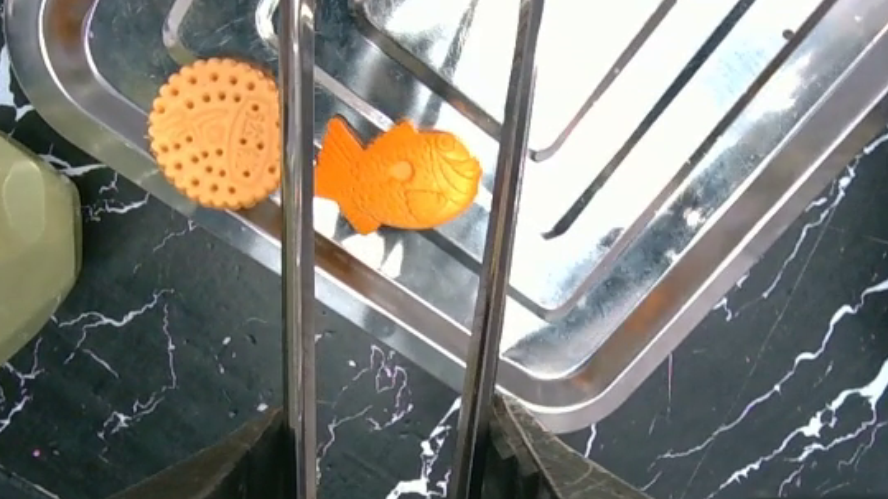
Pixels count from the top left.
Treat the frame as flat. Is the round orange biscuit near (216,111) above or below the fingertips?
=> above
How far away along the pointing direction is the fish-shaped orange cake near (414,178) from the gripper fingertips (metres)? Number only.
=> 0.10
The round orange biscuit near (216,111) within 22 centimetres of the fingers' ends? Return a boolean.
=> true
